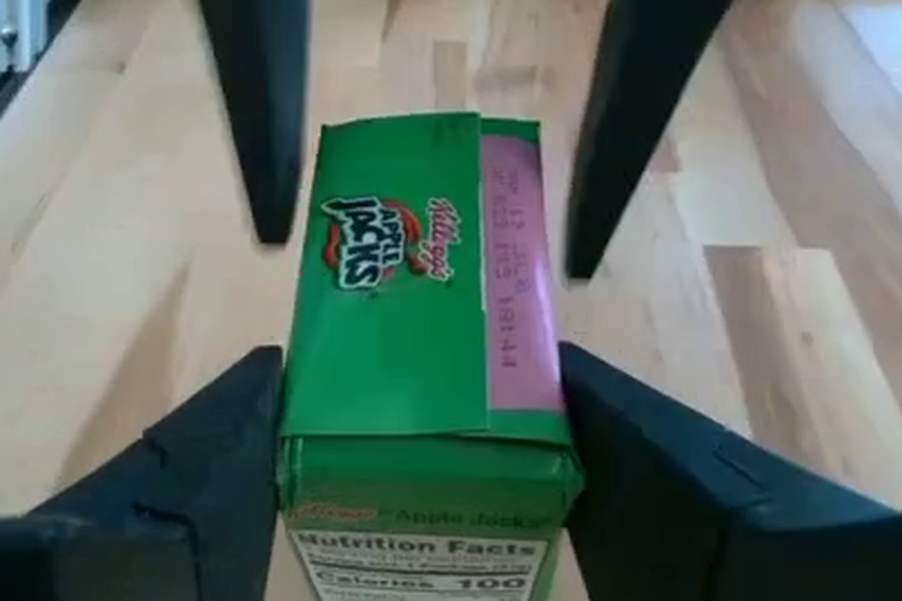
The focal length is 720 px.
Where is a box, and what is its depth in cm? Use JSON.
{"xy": [430, 473], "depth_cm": 8.5}
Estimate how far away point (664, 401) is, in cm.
8.5
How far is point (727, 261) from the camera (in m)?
0.260
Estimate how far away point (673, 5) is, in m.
0.107
